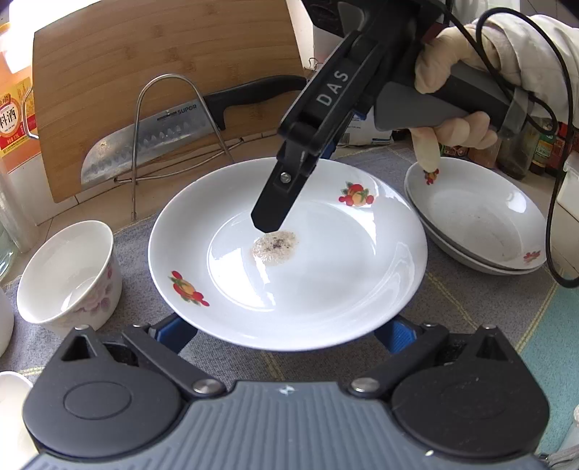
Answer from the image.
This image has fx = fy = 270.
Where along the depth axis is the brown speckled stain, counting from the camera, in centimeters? 18.4 cm
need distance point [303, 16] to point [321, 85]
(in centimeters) 40.3 cm
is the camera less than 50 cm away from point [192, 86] yes
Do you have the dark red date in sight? no
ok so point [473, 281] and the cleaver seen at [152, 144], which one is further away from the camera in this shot the cleaver seen at [152, 144]
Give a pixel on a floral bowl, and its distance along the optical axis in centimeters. [68, 274], 18.9 cm
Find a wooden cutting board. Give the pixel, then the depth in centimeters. [163, 79], 23.9 cm
